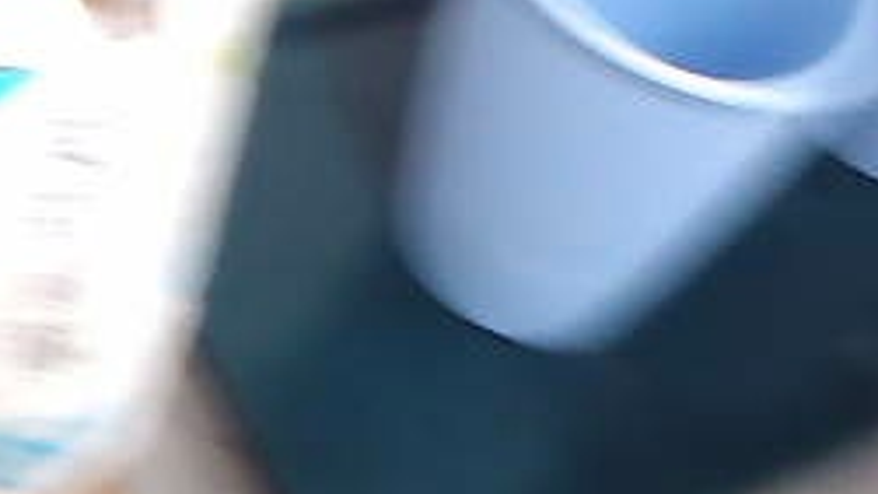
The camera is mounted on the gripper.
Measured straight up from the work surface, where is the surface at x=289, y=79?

About 0.0 centimeters

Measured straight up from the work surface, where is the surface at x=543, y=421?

About 0.0 centimeters

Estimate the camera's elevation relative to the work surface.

About 30.5 centimeters

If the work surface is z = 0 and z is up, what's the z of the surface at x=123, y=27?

About 17.2 centimeters

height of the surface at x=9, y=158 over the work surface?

About 15.7 centimeters

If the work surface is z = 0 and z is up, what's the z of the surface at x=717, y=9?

About 7.2 centimeters

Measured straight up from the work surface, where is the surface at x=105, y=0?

About 17.4 centimeters

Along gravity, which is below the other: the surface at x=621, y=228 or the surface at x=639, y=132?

The surface at x=621, y=228

